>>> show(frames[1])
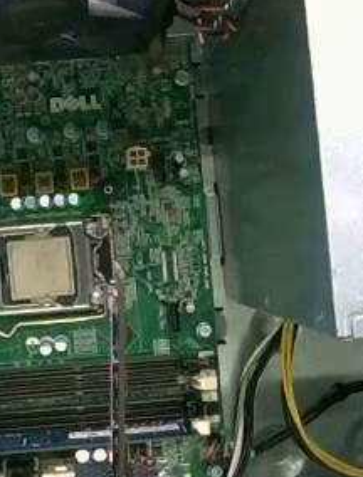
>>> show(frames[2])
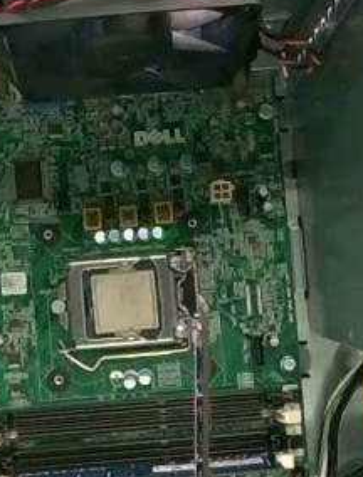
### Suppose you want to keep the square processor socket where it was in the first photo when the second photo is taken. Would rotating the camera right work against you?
no

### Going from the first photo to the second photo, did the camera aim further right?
no

